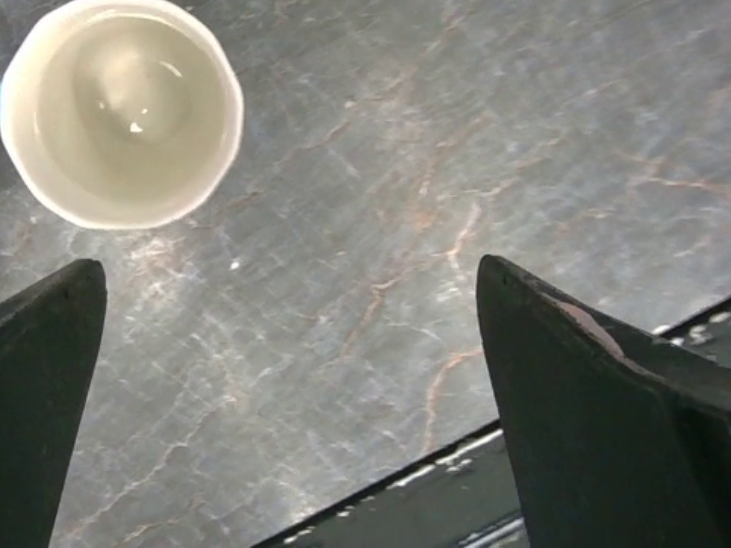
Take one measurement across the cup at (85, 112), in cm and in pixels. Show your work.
Actual size: about 7.8 cm
Endpoints: (41, 19), (141, 228)
Size in the image = sqrt((141 - 41)^2 + (228 - 19)^2) = 232 px
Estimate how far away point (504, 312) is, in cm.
12.8
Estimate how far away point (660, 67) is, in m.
0.37
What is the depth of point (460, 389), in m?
0.39
